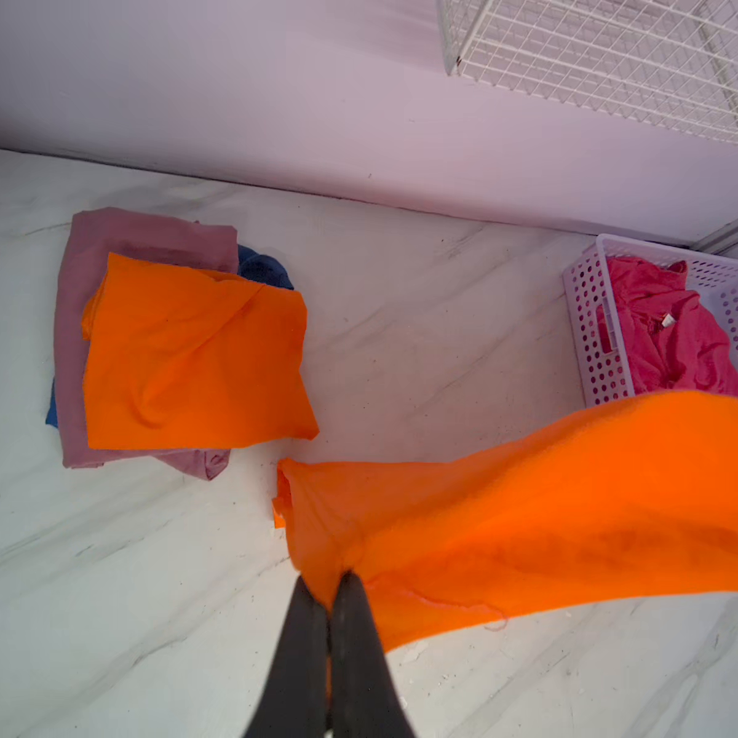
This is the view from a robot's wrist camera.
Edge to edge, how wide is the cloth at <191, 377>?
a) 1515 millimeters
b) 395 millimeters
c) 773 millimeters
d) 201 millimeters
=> d
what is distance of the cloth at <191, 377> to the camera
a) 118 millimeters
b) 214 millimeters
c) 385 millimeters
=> c
